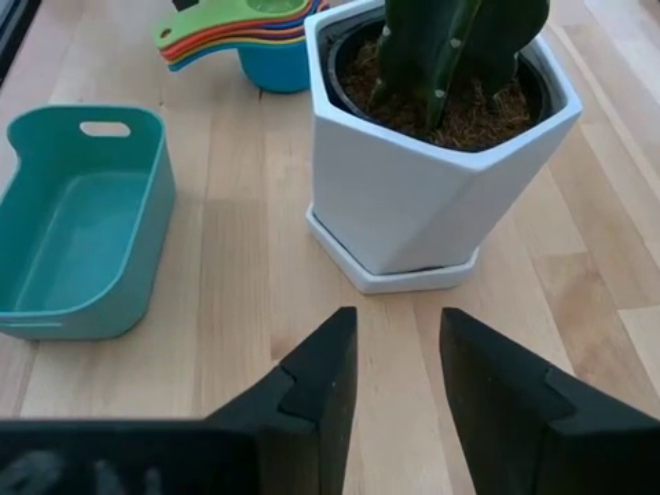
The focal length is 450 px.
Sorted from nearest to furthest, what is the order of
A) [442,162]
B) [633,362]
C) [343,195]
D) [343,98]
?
[442,162]
[343,98]
[343,195]
[633,362]

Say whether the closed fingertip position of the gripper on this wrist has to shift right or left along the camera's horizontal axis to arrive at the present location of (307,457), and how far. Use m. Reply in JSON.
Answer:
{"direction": "left", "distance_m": 0.021}

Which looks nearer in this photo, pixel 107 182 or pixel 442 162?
pixel 442 162

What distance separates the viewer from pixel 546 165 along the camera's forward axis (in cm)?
36.6

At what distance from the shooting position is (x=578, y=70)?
436 mm

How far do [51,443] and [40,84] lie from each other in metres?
0.482

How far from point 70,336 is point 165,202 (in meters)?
0.103

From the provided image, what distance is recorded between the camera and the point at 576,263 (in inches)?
12.32

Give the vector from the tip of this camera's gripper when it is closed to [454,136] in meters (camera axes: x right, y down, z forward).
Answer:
(0.042, -0.072, 0.103)

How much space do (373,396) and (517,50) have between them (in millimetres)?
200

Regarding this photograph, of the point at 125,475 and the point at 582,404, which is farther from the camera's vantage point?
the point at 582,404

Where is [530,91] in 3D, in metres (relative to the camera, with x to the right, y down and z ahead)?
(0.106, -0.083, 0.227)

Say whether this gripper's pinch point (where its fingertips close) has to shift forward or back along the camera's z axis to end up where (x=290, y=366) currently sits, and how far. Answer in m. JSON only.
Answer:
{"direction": "back", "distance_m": 0.036}

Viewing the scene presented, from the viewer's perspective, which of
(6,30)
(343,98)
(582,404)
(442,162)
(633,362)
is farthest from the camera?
(6,30)

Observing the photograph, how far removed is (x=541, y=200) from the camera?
345mm

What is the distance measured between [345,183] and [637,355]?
0.733 feet

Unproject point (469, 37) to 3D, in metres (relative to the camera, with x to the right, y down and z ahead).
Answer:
(0.061, -0.092, 0.189)

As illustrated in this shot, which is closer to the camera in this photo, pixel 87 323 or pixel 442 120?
pixel 442 120

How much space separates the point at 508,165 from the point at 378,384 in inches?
5.90

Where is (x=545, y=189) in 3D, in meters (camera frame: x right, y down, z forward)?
(0.177, -0.048, 0.351)

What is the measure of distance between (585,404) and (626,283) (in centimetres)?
30.3

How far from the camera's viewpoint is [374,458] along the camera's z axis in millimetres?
246

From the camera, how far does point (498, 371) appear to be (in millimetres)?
70

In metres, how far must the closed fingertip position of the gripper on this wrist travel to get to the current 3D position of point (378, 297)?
0.193

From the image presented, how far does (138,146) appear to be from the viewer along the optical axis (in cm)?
33.5

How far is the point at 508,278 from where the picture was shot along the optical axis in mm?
307

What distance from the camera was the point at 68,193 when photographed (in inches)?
13.57
